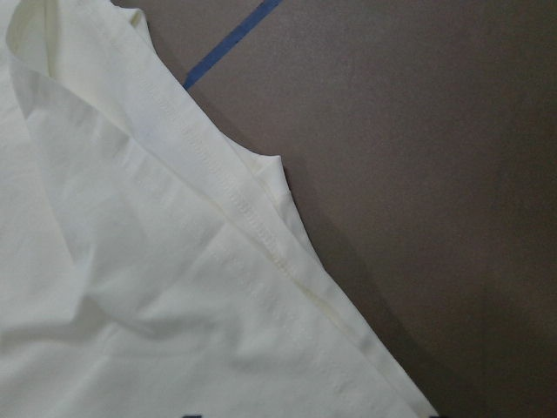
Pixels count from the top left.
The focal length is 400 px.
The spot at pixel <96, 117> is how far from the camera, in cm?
27.7 centimetres

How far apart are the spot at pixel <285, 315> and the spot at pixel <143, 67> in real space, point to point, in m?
0.197 metres

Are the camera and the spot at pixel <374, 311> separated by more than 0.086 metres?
yes

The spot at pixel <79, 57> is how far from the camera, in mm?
307 millimetres

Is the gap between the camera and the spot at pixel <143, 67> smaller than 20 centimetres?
no

